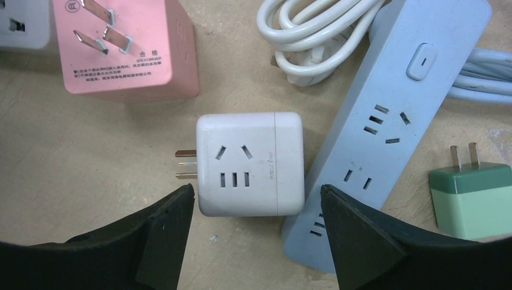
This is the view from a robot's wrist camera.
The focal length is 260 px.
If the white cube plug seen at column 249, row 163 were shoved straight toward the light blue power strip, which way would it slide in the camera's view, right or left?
right
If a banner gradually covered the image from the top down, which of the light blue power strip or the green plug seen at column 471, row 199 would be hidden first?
the light blue power strip
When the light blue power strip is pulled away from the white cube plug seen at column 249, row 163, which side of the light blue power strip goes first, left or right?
right
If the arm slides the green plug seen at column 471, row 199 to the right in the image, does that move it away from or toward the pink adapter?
away from
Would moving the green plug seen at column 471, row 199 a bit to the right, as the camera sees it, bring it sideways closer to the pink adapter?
no
